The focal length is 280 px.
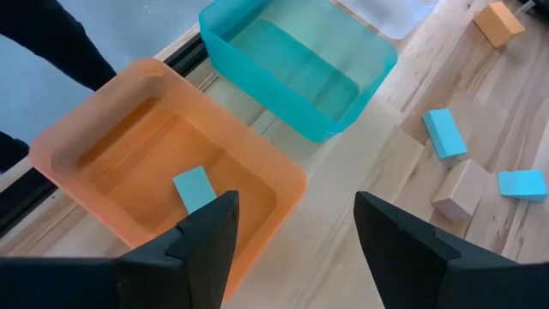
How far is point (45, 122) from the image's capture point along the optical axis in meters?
1.125

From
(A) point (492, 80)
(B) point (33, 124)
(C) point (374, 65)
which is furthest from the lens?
(B) point (33, 124)

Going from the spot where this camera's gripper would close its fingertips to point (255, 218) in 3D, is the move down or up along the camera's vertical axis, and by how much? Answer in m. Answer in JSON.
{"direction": "down", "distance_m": 0.042}

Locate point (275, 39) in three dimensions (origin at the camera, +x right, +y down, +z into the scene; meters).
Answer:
(-0.001, -0.151, 0.358)

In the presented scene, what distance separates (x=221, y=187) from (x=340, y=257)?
138 millimetres

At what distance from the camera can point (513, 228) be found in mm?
321

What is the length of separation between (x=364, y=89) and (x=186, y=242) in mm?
327

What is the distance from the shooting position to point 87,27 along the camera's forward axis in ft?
4.279

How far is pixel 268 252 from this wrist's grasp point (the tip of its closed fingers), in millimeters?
175

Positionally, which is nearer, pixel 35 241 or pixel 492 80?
pixel 35 241

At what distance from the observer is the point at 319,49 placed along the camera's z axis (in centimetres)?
36.1

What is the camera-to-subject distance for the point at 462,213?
0.290 m

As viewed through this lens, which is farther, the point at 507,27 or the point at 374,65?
the point at 507,27

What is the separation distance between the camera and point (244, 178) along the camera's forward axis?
289mm

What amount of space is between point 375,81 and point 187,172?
0.222 meters

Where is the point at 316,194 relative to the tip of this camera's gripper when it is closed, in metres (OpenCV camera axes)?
(0.033, 0.020, 0.186)

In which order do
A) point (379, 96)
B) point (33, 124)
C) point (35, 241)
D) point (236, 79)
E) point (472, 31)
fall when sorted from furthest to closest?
point (33, 124)
point (472, 31)
point (379, 96)
point (236, 79)
point (35, 241)

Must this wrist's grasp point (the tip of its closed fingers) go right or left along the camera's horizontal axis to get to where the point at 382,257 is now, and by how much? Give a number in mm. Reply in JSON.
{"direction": "right", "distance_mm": 22}

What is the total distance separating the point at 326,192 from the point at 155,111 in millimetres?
202

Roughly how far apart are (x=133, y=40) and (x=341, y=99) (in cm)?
133.4

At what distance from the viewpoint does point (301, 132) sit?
31.4 centimetres

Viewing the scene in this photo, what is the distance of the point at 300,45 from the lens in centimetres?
36.2

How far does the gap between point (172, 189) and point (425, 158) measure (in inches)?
11.40

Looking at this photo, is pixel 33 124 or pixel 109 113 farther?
pixel 33 124

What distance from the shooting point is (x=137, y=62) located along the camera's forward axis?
0.791 ft

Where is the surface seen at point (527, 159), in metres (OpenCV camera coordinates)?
(0.329, 0.003, 0.360)

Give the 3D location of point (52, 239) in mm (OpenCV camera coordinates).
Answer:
(-196, 72, 240)
